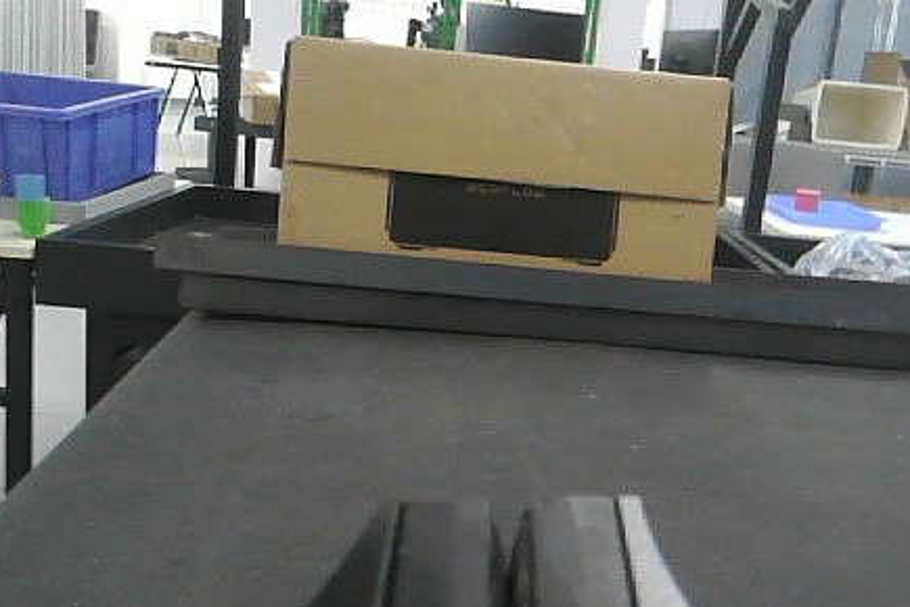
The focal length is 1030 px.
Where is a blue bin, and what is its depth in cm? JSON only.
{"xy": [86, 135], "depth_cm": 171.1}
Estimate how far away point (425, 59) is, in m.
1.054
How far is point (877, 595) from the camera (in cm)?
62.7
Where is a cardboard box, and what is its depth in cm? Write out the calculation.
Position in the image: (421, 151)
Opposite edges: (287, 139), (720, 183)
Span in pixels = sqrt((720 - 287)**2 + (183 - 139)**2) = 435 px
Actual span ~ 45.4 cm
Depth = focal length * actual span / span in pixels = 1030 * 45.4 / 435 = 107.5 cm
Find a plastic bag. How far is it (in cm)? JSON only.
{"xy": [850, 256], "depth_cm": 189.6}
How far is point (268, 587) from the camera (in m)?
0.572
